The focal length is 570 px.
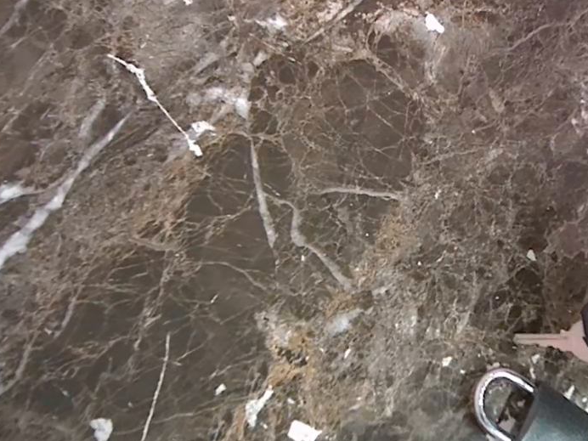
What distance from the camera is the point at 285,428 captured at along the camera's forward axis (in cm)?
22.0

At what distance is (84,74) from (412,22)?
146mm

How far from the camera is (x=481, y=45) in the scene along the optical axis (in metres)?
0.278

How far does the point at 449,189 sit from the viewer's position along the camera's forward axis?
25.3 cm

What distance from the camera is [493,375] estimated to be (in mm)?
219

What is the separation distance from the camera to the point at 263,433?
0.720 ft

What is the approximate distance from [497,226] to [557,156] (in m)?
0.050

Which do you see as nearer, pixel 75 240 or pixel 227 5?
pixel 75 240

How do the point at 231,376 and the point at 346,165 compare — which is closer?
the point at 231,376

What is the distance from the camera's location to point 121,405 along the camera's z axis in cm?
22.2

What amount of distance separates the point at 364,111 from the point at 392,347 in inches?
3.97

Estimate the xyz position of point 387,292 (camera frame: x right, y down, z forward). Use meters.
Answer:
(0.040, 0.028, 0.237)

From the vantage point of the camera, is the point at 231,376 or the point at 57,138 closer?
the point at 231,376

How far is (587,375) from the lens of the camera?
0.747 ft

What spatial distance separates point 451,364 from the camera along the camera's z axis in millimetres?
228

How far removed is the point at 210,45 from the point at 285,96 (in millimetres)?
38

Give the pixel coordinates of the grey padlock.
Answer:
[539,423]

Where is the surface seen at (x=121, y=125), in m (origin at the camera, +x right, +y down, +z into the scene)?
(-0.065, -0.036, 0.256)
